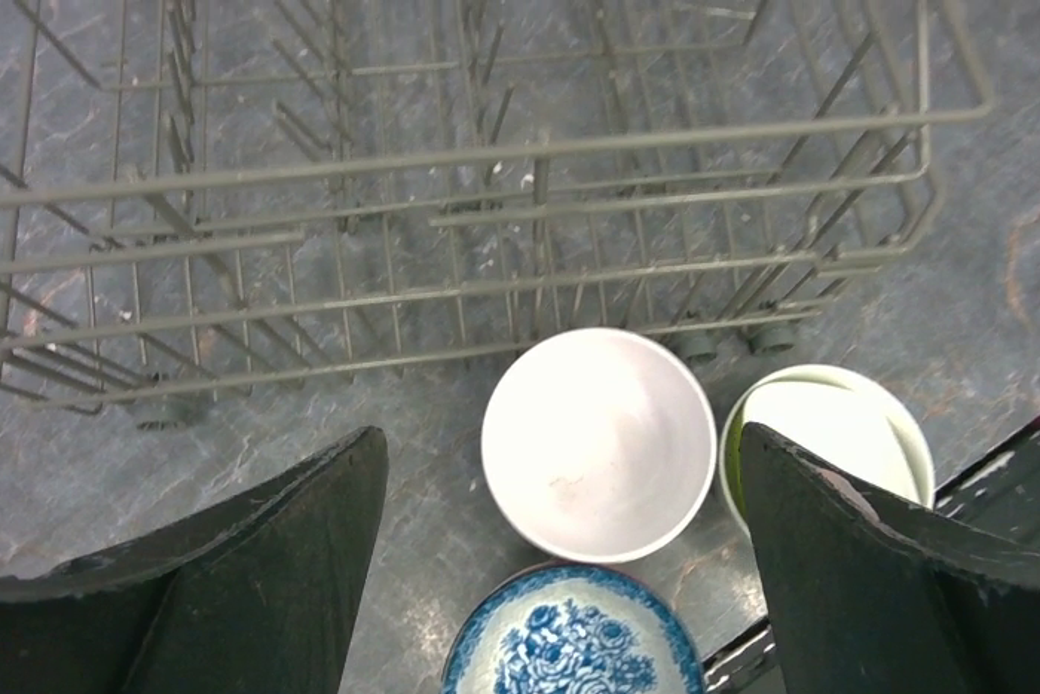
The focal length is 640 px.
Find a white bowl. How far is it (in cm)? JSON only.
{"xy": [598, 445], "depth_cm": 34.6}
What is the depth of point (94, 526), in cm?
38.1
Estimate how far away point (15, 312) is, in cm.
41.5
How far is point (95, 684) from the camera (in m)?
0.058
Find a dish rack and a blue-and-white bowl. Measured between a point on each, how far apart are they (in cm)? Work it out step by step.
Dish rack: pixel (525, 149), depth ≈ 19.5 cm
Blue-and-white bowl: pixel (571, 657), depth ≈ 32.8 cm
Difference across the image ≈ 21.7 cm
Depth difference = 32.8 - 19.5 = 13.3 cm
Total distance = sqrt(difference across the image^2 + depth difference^2) = sqrt(21.7^2 + 13.3^2) = 25.5 cm
